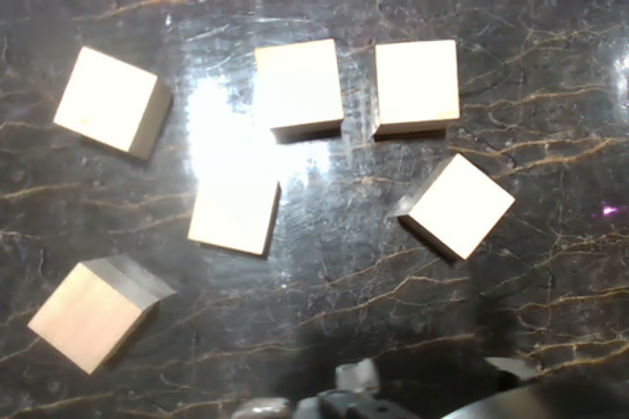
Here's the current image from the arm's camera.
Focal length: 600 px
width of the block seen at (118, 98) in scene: 6.1 centimetres.
